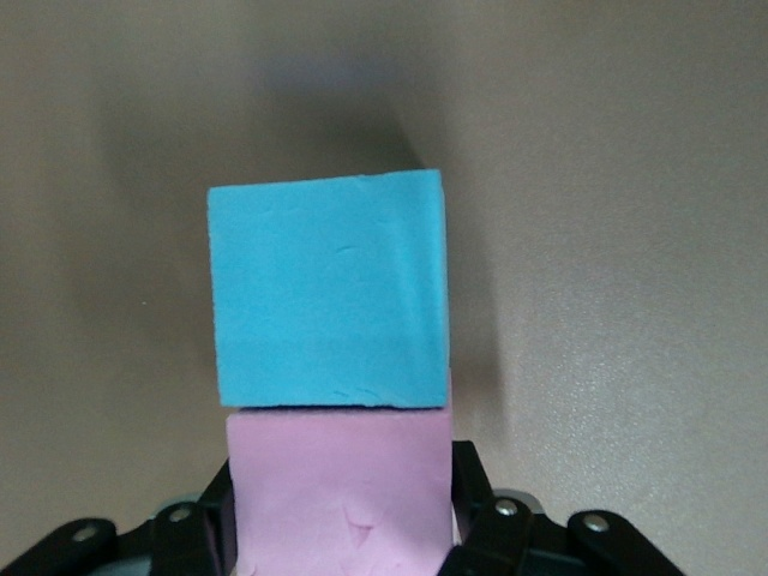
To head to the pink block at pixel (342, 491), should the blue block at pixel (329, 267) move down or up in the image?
down
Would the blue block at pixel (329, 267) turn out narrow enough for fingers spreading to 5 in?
yes
